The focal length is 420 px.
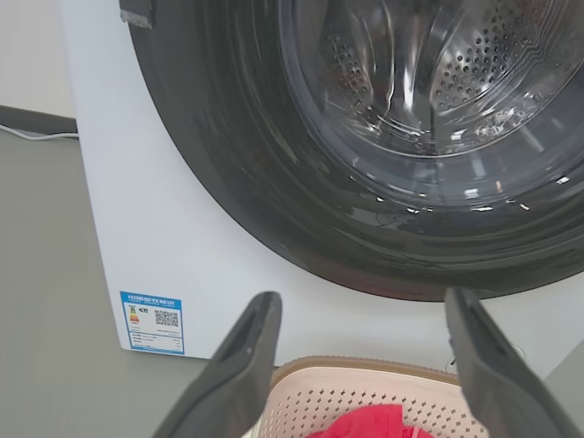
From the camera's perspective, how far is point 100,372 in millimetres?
581

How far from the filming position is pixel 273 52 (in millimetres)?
337

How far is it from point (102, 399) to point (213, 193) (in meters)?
0.35

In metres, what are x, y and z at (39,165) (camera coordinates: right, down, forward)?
(-0.515, -0.108, 0.949)

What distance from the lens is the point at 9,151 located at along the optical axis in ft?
3.21

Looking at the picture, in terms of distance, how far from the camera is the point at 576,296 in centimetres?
44.0

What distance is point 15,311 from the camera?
648 mm

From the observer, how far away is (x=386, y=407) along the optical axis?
470 millimetres

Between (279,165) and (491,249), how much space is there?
0.22 m

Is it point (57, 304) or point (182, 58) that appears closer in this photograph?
point (182, 58)

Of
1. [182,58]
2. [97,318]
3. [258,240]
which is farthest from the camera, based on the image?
[97,318]

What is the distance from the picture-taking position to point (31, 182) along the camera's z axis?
0.90 metres

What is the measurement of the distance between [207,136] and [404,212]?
187 millimetres

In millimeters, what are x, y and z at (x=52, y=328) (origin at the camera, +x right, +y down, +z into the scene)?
(-333, 155, 629)

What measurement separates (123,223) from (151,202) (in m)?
0.05

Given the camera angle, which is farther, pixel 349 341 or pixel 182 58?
pixel 349 341

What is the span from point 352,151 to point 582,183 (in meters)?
0.21

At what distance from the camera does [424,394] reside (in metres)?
0.46

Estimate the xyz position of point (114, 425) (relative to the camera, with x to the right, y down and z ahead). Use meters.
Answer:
(-0.214, 0.251, 0.524)

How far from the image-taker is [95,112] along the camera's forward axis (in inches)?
14.98

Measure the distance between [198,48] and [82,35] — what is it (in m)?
0.10

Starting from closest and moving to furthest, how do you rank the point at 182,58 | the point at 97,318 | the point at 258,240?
1. the point at 182,58
2. the point at 258,240
3. the point at 97,318

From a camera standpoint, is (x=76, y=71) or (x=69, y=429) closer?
(x=76, y=71)
